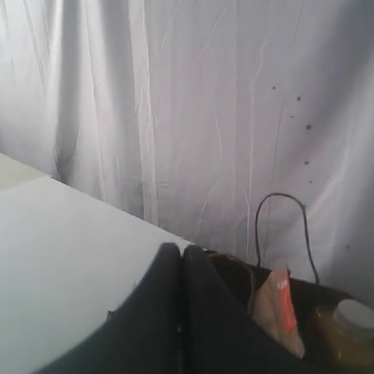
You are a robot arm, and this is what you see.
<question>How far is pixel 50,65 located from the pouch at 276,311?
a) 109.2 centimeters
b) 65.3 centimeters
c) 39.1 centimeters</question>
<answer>a</answer>
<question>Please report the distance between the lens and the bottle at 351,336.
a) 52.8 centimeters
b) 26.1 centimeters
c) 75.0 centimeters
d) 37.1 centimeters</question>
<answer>d</answer>
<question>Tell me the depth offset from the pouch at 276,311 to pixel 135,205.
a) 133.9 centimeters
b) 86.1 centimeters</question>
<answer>b</answer>
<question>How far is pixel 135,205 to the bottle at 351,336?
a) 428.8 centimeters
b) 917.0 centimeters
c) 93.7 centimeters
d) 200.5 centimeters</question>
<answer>c</answer>
